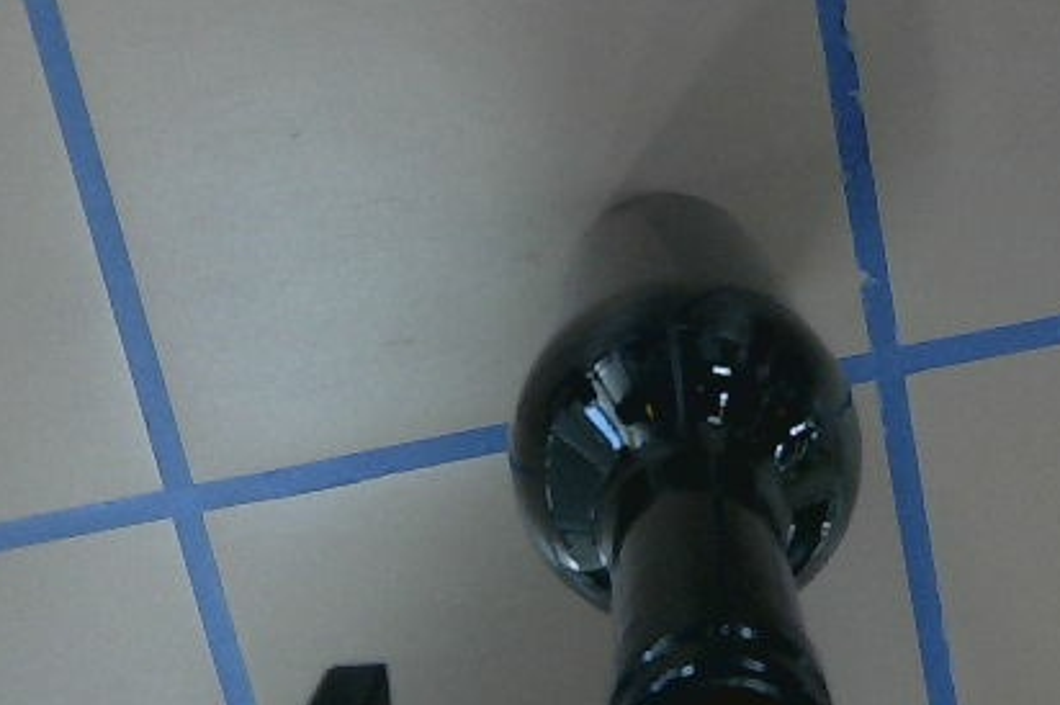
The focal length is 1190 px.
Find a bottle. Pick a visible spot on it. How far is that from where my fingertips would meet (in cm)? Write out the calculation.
Where the fingertips would meet: at (744, 688), depth ≈ 16.0 cm
Bottle: at (683, 456), depth ≈ 21.3 cm
Ahead = object depth - fingertip depth = 21.3 - 16.0 = 5.3 cm
Right of the fingertips ≈ -0.7 cm
Down from the fingertips ≈ -2.2 cm
Straight-line distance = sqrt(ahead^2 + right^2 + down^2) = sqrt(5.3^2 + (-0.7)^2 + (-2.2)^2) = 5.8 cm
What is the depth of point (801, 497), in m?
0.23
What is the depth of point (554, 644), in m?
0.41
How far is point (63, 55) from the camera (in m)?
0.37
